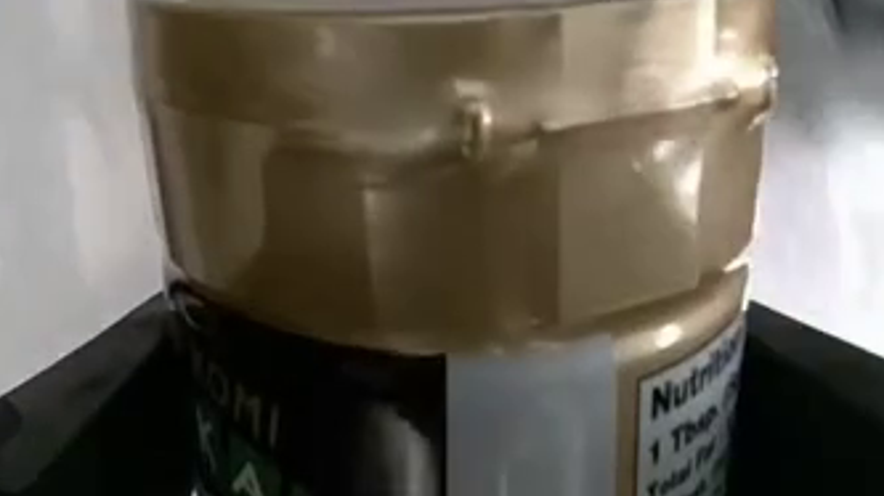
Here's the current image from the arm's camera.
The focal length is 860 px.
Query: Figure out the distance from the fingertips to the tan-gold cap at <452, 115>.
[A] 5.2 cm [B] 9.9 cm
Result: A
